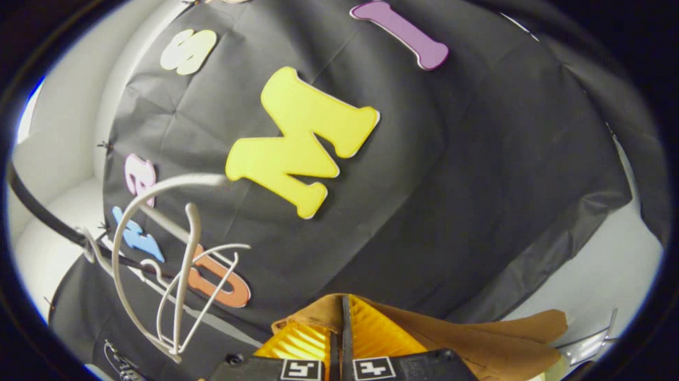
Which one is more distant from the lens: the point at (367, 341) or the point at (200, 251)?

the point at (200, 251)

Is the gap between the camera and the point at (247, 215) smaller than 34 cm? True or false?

false

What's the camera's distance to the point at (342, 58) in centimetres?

44.0 cm

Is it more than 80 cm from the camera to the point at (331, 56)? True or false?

false

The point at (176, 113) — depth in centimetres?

50.0 cm

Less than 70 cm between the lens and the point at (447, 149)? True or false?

true

